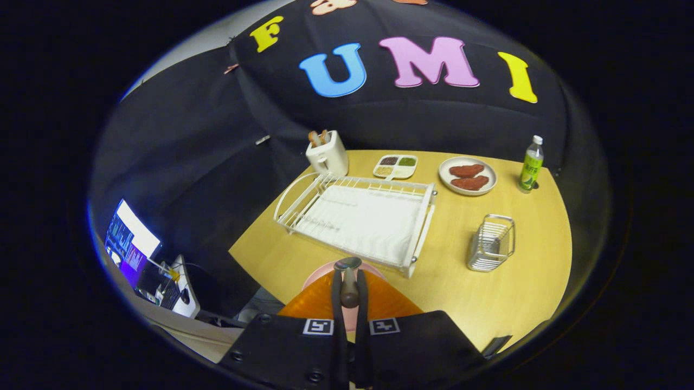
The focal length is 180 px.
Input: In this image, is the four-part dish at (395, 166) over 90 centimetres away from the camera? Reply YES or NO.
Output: NO
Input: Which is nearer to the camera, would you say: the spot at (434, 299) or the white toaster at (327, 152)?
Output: The spot at (434, 299) is the nearer one.
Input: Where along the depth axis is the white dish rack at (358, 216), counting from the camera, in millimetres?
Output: About 507 millimetres from the camera.
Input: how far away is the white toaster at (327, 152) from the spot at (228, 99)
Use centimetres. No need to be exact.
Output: The distance is about 81 centimetres.
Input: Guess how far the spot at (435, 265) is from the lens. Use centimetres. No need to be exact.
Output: Somewhere near 33 centimetres.
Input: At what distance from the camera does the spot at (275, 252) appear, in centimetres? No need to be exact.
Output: Roughly 51 centimetres from the viewpoint.
